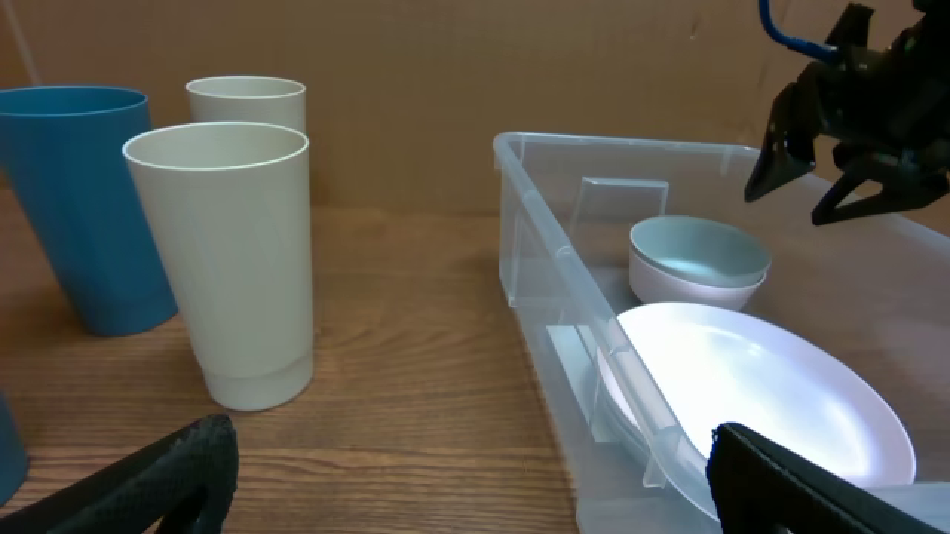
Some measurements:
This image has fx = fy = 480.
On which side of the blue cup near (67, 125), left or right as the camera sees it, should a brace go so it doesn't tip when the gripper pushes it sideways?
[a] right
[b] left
[b]

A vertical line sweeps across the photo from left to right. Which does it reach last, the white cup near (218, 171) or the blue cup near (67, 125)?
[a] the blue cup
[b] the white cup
[b]

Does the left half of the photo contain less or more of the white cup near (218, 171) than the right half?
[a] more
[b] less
[a]

